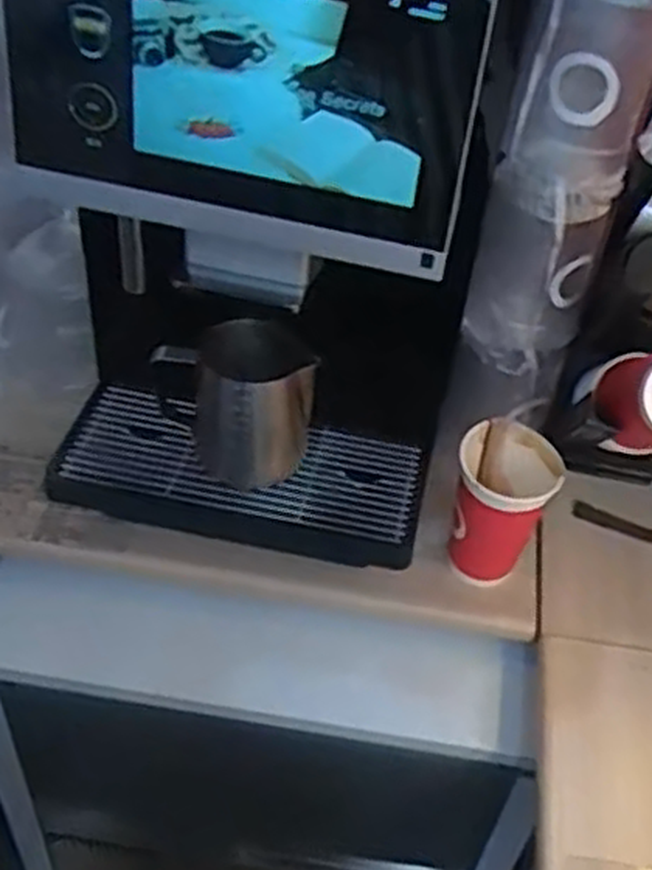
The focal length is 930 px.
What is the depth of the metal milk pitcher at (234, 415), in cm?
74.7
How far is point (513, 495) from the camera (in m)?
0.752
